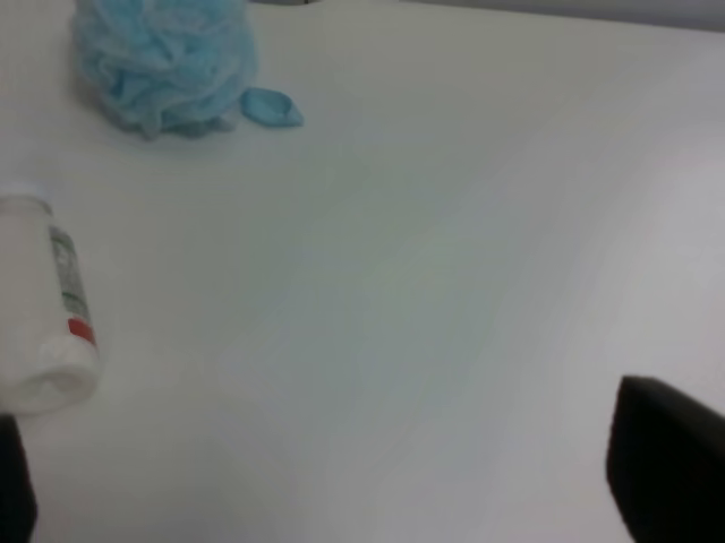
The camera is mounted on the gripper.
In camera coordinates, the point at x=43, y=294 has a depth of 38.2 centimeters.
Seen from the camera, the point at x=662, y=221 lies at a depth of 48.3 centimeters.
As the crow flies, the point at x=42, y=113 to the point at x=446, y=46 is 32.4 centimeters.
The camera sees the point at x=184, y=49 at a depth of 45.1 centimeters.
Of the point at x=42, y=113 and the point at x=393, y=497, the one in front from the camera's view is the point at x=393, y=497.
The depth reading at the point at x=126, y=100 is 47.9 centimeters.
